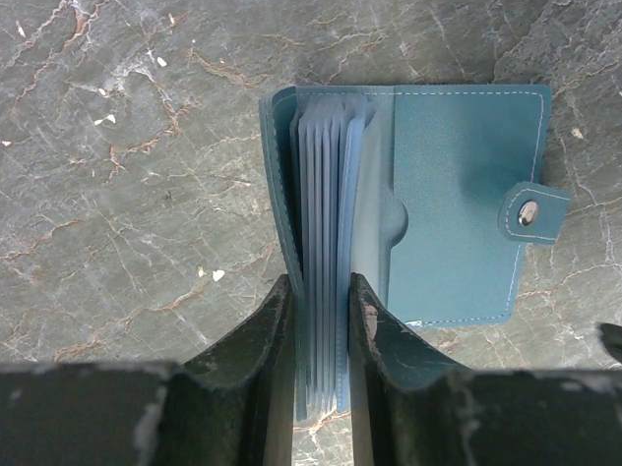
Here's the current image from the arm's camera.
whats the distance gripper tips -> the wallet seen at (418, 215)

5.4 centimetres

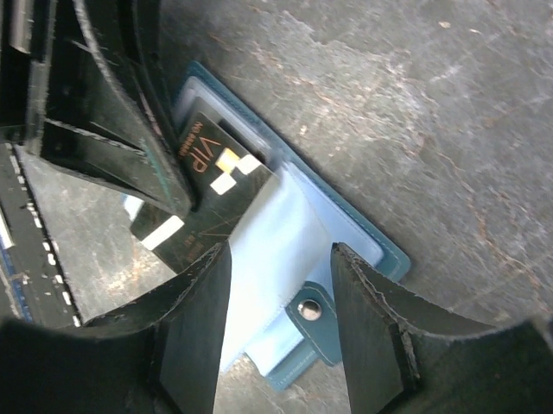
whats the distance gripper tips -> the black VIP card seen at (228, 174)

5.4 centimetres

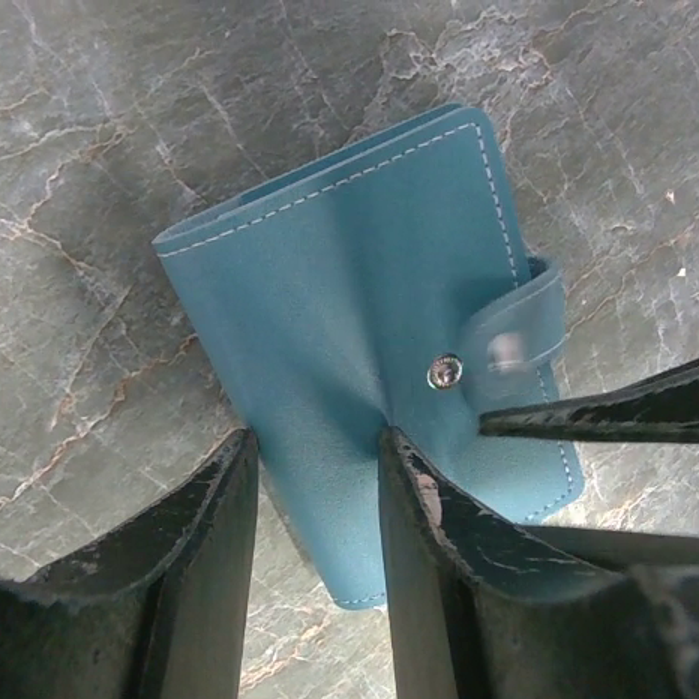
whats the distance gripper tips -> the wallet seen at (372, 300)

3.6 centimetres

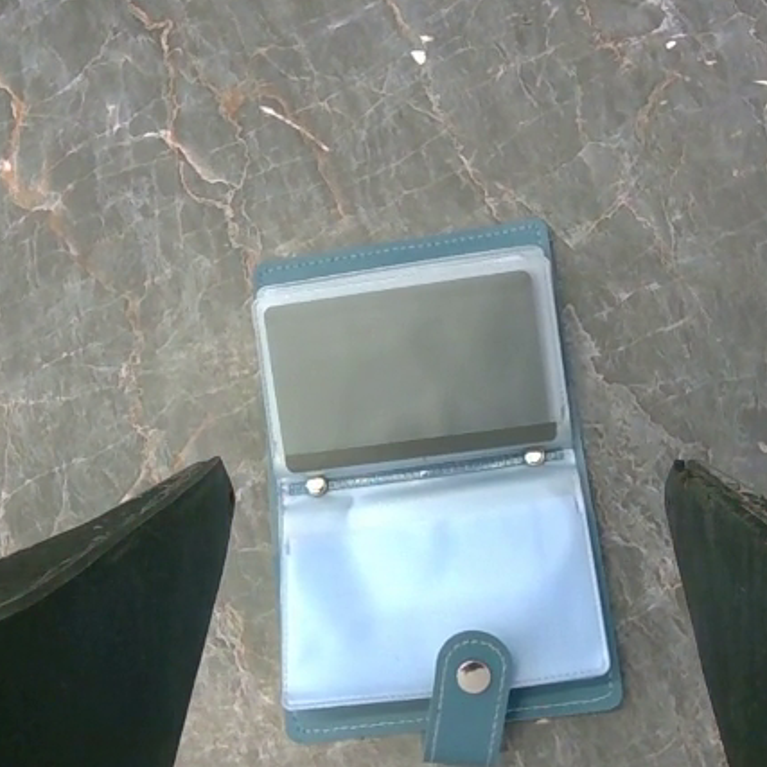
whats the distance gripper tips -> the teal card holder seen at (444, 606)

9.4 centimetres

